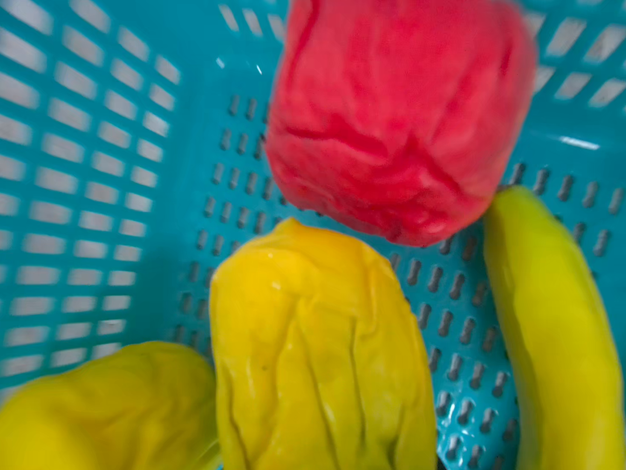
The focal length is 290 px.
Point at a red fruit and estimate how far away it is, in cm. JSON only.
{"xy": [393, 124], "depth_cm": 6.0}
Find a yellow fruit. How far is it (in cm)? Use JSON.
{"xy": [321, 355], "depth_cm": 6.1}
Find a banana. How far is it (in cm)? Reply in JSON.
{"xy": [557, 332], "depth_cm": 8.7}
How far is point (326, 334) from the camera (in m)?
0.062
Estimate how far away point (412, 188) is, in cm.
6.5
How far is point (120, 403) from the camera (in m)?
0.093
